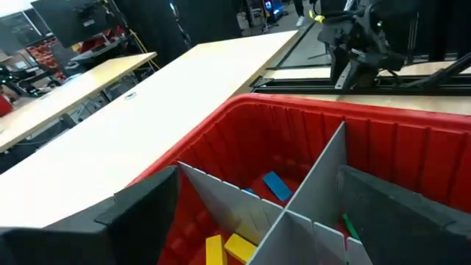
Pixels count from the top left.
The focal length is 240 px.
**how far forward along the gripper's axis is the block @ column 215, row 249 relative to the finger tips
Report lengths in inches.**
8.3 inches

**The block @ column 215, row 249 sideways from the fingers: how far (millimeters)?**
left: 49 millimeters

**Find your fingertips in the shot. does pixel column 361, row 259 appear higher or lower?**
lower

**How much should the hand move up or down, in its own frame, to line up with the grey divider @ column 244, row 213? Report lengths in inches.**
down: 6.2 inches

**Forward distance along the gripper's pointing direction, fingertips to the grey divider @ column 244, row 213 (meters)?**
0.172 meters

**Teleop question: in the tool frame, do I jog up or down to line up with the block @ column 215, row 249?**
down

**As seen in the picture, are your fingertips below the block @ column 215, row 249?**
no

